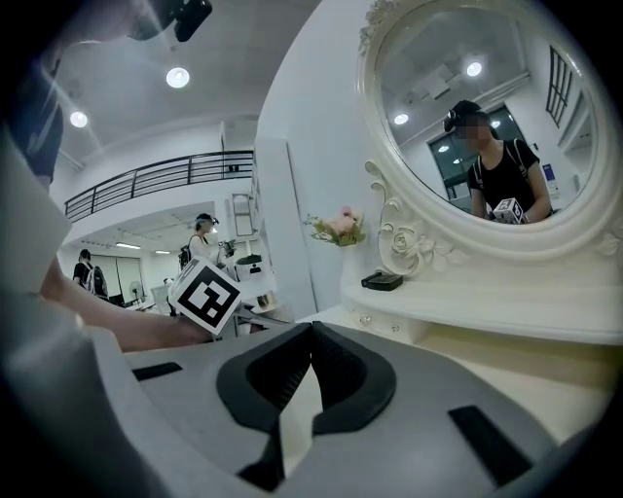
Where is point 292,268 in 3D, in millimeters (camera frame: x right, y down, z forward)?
(-129, 135, 970)

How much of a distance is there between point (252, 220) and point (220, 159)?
2.483m

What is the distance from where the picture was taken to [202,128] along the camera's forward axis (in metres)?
2.804

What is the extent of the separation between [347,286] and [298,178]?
78.9cm

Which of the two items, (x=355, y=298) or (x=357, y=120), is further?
(x=357, y=120)

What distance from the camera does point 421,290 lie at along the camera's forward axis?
0.249m

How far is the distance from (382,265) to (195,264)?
410mm

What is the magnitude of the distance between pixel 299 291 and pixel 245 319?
2.710ft

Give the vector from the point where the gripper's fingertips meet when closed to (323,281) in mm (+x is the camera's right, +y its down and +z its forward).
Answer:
(75, 138, 736)

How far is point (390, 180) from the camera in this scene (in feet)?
0.962

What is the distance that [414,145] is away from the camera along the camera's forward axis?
24.9 centimetres

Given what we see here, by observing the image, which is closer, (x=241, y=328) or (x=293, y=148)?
(x=241, y=328)

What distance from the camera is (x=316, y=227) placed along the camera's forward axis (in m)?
0.470

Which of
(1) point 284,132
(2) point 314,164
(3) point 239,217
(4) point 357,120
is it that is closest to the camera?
(4) point 357,120

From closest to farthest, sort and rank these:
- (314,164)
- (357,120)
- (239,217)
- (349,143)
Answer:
(357,120), (349,143), (314,164), (239,217)

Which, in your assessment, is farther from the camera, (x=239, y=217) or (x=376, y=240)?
(x=239, y=217)

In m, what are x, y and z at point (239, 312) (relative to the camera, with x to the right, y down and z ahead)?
(-0.096, 0.085, 0.176)

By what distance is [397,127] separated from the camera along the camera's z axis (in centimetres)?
26.7

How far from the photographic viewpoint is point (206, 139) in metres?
2.863

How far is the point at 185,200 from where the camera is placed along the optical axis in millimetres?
2451

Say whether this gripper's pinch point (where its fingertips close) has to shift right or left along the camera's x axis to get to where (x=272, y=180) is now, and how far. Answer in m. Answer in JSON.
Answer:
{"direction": "left", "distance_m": 0.273}

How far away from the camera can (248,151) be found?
9.878 ft

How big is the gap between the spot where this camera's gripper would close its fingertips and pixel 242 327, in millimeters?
116

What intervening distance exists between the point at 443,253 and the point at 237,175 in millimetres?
3782

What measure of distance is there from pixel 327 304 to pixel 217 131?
4889 millimetres

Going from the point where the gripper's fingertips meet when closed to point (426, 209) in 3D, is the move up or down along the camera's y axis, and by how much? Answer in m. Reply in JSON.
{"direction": "up", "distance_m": 0.128}

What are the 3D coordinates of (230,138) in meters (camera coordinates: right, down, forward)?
(-2.236, -3.025, 3.172)
